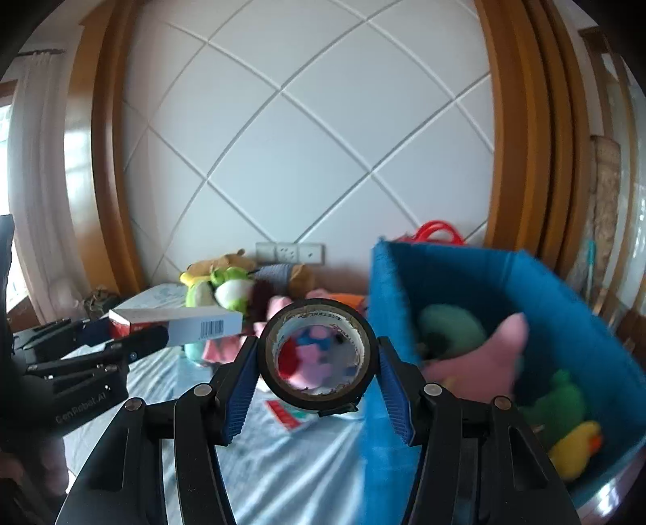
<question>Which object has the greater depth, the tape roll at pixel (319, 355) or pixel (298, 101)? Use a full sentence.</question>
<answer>Of the pair the tape roll at pixel (319, 355) and pixel (298, 101), the one farther out is pixel (298, 101).</answer>
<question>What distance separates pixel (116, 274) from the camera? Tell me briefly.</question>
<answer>Pixel (116, 274) has a depth from the camera of 910 millimetres.</answer>
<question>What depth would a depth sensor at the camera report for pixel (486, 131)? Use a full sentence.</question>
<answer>From the look of it, pixel (486, 131) is 626 millimetres from the camera.</answer>
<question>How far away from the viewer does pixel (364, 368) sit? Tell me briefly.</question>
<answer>From the lens, pixel (364, 368) is about 104 millimetres away.</answer>
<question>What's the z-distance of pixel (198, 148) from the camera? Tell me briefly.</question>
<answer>Pixel (198, 148) sits 771 millimetres from the camera.</answer>
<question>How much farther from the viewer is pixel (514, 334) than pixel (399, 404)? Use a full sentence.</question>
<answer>The camera's distance to pixel (514, 334) is greater than its distance to pixel (399, 404) by 220 millimetres.</answer>
